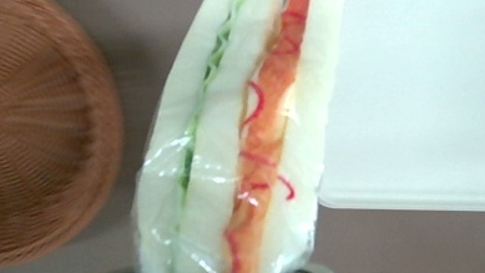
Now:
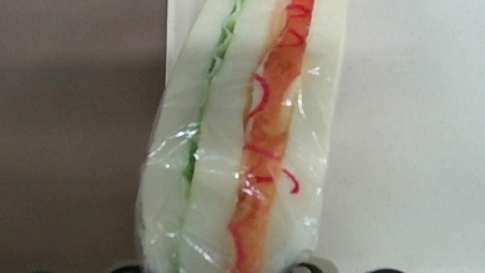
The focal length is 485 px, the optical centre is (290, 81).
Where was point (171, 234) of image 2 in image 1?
moved
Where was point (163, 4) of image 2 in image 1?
hidden
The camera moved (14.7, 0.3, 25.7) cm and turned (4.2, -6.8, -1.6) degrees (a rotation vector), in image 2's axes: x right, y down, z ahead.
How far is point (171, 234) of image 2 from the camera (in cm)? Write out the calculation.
In image 1: it moved, so can't triangulate
Estimated depth ≈ 11.4 cm
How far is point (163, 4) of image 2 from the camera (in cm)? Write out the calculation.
In image 1: hidden, so can't triangulate
Estimated depth ≈ 22.6 cm
